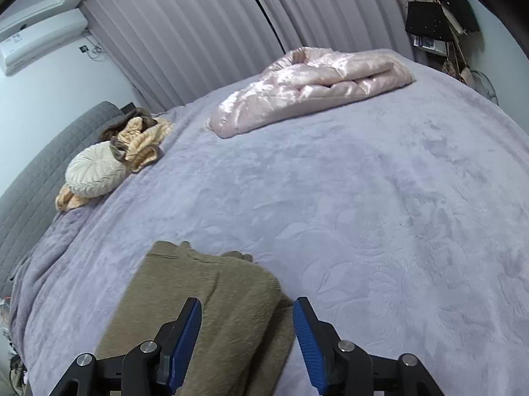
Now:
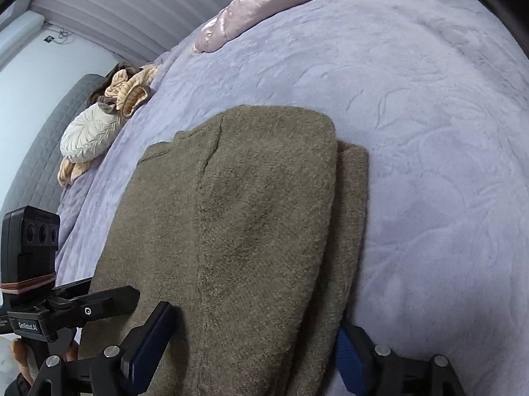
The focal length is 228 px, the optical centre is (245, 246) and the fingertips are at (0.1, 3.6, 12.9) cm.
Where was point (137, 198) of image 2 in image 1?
[147, 289]
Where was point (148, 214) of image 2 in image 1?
[154, 307]
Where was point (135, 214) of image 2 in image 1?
[145, 303]
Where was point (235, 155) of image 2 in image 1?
[227, 300]
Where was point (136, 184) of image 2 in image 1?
[147, 276]
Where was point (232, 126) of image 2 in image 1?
[226, 274]
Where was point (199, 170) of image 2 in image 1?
[201, 299]
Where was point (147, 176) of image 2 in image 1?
[156, 274]
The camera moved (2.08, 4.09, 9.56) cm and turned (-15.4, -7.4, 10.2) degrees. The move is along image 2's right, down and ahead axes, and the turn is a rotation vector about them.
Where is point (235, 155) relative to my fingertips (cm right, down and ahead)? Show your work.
Match in image 1: (227, 300)
Lens distortion: too large to triangulate
Depth ≈ 11.6 cm
Right of the camera ≈ -0.6 cm
Down from the camera ≈ -4.9 cm
From the fingertips = (right, down, depth) − fingertips = (-0.6, -4.9, 11.6) − (0.1, 3.6, 12.9) = (-0.7, -8.5, -1.3) cm
Between the fingers? no
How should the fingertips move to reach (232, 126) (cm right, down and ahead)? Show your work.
Match in image 1: (226, 274)
Lens distortion: too large to triangulate
Depth ≈ 13.0 cm
Right of the camera ≈ -0.8 cm
Down from the camera ≈ -7.6 cm
From the fingertips = (right, down, depth) − fingertips = (-0.8, -7.6, 13.0) − (0.1, 3.6, 12.9) = (-0.9, -11.2, 0.1) cm
Between the fingers? no
